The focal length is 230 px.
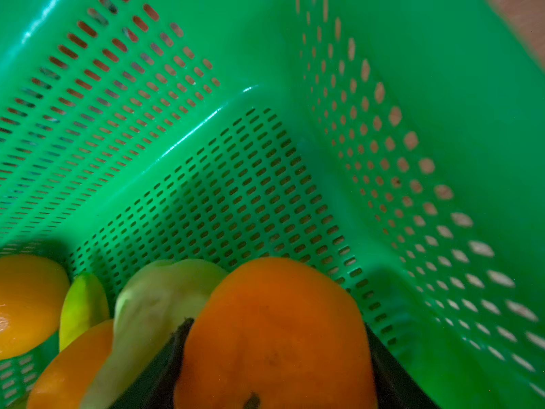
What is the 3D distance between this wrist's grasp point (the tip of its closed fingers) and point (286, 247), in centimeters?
5.9

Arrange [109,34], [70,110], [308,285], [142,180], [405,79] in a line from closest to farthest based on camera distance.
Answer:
[405,79]
[308,285]
[109,34]
[70,110]
[142,180]

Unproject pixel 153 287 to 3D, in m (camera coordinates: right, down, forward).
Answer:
(-0.060, 0.039, 0.117)

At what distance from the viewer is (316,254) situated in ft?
0.47

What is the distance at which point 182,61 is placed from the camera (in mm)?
125

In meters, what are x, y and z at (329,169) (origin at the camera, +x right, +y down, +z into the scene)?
(0.035, -0.020, 0.138)

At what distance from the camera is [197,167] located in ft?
0.56

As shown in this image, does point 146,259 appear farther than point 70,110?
Yes

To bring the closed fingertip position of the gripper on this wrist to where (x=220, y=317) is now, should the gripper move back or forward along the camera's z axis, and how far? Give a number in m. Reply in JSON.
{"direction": "back", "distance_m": 0.020}

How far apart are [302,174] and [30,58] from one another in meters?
0.14

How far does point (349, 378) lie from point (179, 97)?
6.11 inches

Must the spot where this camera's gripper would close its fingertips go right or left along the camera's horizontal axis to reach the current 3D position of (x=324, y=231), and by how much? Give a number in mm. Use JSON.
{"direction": "right", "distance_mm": 33}

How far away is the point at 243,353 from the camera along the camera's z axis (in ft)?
0.23

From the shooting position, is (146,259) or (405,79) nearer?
(405,79)

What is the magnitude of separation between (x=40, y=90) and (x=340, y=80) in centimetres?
13.9

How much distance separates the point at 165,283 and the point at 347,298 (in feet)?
0.29

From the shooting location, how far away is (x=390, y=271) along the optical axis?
0.425 ft

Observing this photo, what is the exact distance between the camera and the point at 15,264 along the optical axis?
7.25 inches

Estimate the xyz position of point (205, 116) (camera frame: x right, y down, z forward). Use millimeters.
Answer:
(-47, -59, 161)

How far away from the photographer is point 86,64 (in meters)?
0.11

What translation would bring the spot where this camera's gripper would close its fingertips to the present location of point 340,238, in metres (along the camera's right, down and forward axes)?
(0.042, -0.029, 0.045)

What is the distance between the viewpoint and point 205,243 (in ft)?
0.56

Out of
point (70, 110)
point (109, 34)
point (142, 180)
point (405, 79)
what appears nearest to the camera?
point (405, 79)

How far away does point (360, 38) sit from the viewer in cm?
6.5

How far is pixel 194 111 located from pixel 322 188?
0.10 meters

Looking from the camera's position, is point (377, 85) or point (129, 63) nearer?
point (377, 85)

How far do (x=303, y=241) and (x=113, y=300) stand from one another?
16.8cm
